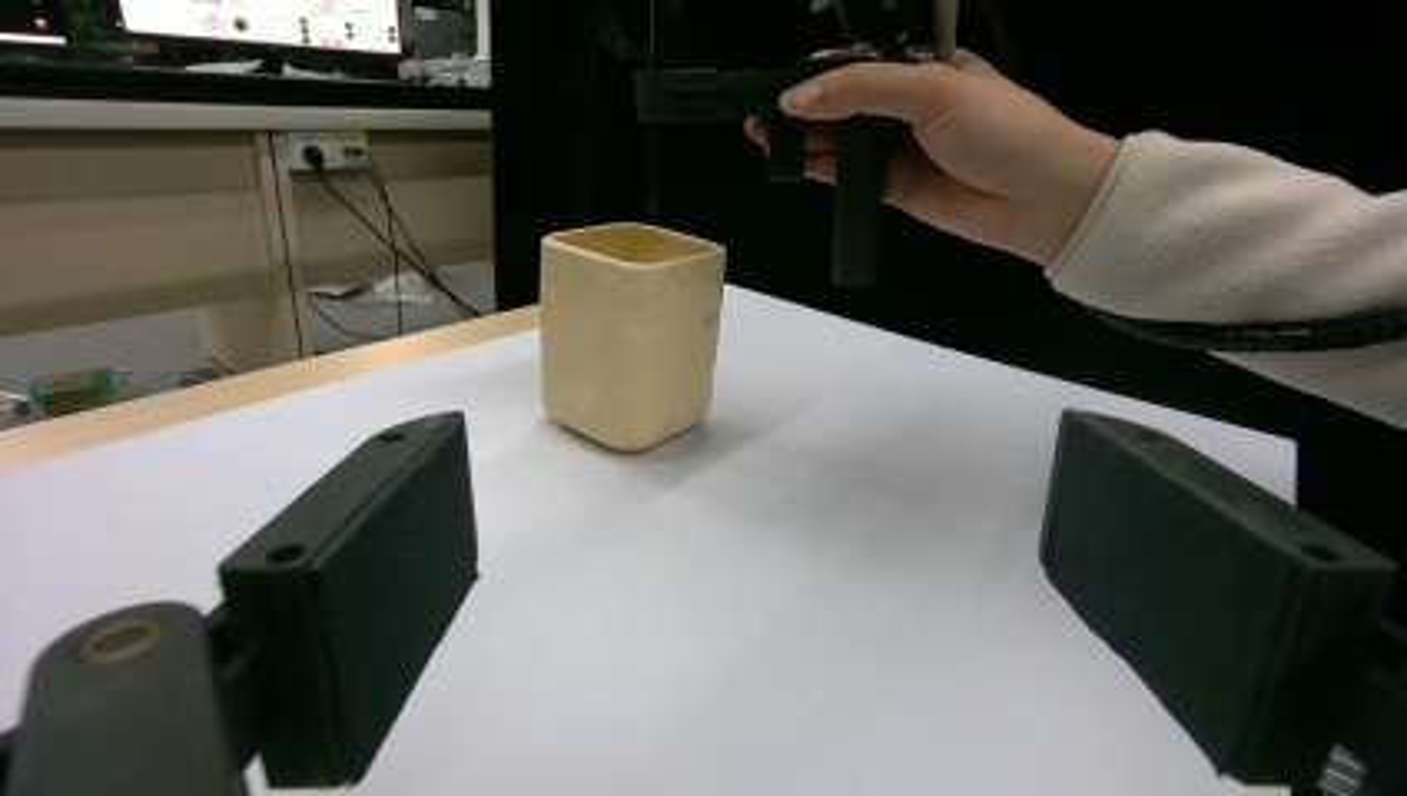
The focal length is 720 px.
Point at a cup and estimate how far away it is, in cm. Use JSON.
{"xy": [632, 273], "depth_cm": 35.5}
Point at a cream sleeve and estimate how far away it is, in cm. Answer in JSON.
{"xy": [1229, 237], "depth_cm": 28.5}
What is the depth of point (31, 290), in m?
1.213
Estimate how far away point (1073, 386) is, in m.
0.574
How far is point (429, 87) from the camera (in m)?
1.196
